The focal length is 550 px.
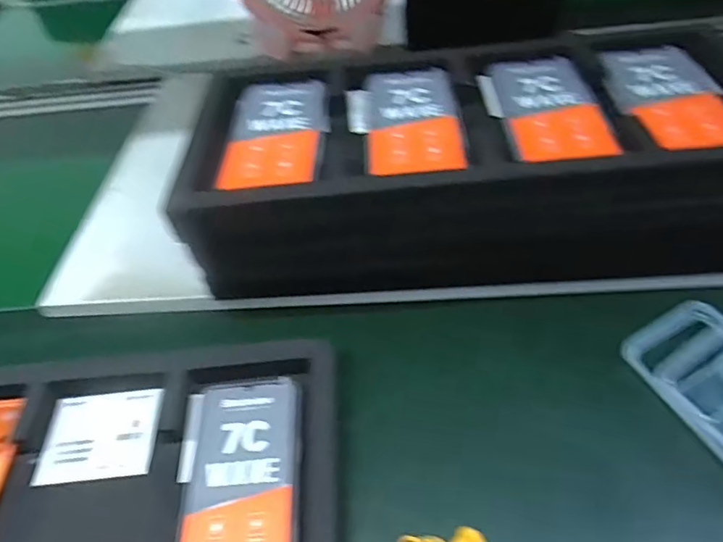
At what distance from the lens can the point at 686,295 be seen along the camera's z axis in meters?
0.45

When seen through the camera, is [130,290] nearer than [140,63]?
Yes

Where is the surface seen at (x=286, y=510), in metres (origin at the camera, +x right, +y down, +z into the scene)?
(-0.051, 0.162, 0.372)

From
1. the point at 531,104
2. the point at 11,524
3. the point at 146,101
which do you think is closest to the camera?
the point at 11,524

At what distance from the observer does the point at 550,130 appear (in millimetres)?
443

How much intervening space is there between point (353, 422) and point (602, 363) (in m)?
0.21

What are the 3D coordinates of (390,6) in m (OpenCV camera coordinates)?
(0.043, -0.385, 0.798)

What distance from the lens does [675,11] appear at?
0.88 meters

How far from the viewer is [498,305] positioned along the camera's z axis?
0.51 metres

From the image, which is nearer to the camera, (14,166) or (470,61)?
(470,61)

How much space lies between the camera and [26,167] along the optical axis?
0.99 metres

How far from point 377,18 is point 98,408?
636 mm

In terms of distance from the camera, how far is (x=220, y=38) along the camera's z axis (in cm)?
90.4

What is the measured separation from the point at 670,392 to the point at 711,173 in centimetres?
16.3

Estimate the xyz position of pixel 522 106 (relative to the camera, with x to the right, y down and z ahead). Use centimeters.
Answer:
(13.8, -14.1, 46.8)

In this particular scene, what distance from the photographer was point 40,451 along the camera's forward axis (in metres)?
0.43

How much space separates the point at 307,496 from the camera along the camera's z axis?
37.5cm

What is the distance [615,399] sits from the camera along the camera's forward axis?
0.42 metres

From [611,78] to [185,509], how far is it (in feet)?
1.61

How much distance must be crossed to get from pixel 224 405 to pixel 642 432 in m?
0.31

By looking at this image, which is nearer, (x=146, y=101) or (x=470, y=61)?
(x=470, y=61)

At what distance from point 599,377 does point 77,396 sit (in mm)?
432

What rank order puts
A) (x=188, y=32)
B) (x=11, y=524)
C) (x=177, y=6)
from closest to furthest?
1. (x=11, y=524)
2. (x=188, y=32)
3. (x=177, y=6)
